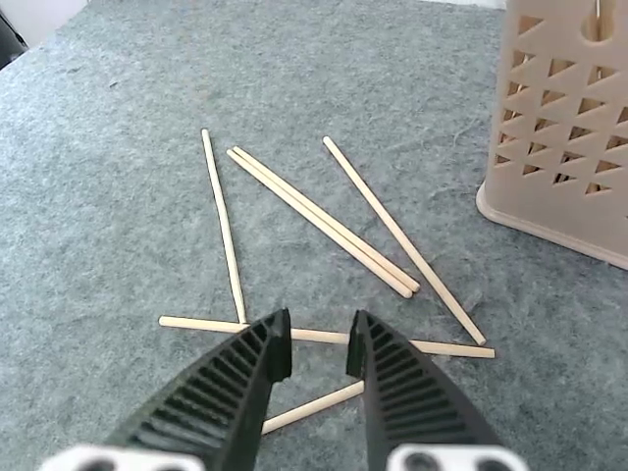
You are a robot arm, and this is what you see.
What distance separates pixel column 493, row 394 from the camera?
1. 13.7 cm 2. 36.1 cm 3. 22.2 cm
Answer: 3.
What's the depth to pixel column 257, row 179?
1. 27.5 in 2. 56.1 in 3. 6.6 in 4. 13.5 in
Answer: 4.
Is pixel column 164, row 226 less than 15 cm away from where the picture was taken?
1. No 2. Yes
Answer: 1.
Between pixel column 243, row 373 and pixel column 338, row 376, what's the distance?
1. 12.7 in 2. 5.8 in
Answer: 2.
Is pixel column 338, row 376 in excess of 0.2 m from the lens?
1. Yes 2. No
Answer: 1.
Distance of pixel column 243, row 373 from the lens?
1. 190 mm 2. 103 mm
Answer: 2.
